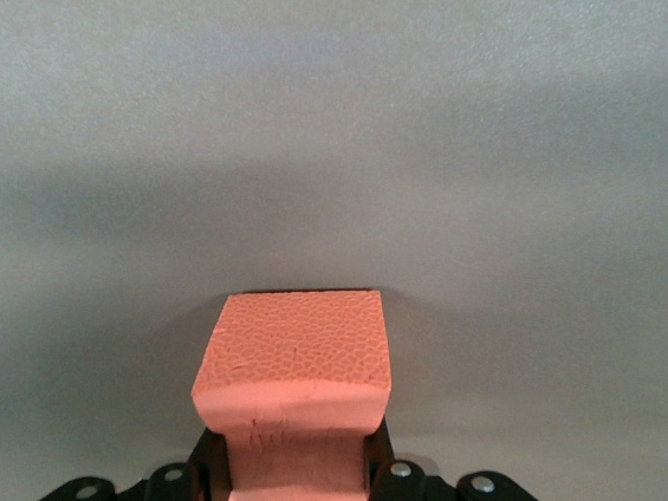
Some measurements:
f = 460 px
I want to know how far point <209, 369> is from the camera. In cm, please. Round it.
About 13 cm.
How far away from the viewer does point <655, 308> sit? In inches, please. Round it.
It's about 7 in away.
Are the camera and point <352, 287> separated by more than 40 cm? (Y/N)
N
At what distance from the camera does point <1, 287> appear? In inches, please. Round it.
About 7 in from the camera.
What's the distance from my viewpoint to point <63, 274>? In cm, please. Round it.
Maybe 19 cm.
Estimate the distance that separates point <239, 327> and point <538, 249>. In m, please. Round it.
~0.12 m
